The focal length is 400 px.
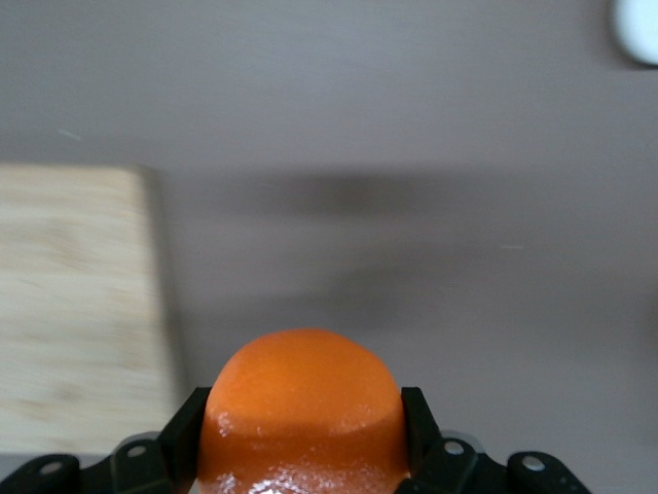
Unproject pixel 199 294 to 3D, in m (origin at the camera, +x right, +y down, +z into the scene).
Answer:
(-0.099, 0.032, 0.297)

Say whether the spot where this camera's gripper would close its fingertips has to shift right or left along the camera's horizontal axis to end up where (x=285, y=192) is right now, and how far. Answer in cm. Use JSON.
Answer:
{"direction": "left", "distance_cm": 2.2}

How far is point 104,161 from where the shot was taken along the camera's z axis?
10.43 inches

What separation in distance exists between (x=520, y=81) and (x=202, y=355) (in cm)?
29.7

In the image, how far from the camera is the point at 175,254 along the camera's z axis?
286 millimetres

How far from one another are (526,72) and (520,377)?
0.225 m

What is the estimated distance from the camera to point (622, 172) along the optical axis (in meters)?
0.263

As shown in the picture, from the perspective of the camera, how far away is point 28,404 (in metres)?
0.318

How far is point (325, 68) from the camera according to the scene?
0.804ft

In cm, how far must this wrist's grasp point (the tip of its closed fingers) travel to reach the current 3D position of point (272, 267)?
13.8

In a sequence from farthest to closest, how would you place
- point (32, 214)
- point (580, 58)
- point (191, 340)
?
point (191, 340), point (32, 214), point (580, 58)

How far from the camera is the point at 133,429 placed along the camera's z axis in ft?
1.066

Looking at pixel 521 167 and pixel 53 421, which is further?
pixel 53 421

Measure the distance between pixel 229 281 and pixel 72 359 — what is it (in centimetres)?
13.9

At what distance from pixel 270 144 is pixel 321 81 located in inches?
1.99

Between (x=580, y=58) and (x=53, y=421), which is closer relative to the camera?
(x=580, y=58)

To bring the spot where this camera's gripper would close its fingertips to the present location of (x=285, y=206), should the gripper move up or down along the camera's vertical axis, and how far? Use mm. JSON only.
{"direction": "up", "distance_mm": 93}

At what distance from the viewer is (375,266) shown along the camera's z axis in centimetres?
28.8

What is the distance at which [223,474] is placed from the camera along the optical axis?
0.119m

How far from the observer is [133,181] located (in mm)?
260

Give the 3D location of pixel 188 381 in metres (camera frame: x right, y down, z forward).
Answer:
(-0.117, 0.105, 0.322)

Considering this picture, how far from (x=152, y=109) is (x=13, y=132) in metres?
0.095

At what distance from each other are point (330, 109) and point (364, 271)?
0.113 m

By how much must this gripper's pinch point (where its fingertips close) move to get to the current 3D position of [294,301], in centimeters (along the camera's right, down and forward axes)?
(-1.8, -2.5, 13.3)

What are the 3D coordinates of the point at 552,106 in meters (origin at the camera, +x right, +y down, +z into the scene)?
(0.140, -0.092, 0.250)

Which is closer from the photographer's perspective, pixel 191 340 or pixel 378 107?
pixel 378 107

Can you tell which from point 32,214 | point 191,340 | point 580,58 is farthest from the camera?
point 191,340
